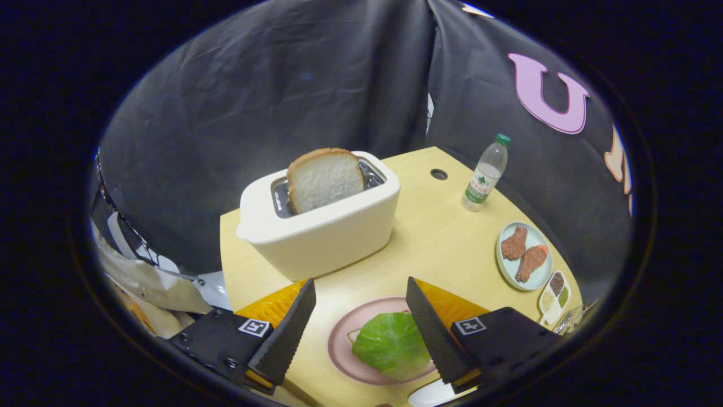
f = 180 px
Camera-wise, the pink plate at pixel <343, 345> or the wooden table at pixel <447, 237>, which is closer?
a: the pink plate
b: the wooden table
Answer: a
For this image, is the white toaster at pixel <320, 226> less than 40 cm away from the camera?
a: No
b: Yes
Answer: b
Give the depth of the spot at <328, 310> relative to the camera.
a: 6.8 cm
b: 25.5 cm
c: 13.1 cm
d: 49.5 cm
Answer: b
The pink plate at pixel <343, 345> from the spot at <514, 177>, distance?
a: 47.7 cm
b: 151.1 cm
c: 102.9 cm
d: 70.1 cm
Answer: d
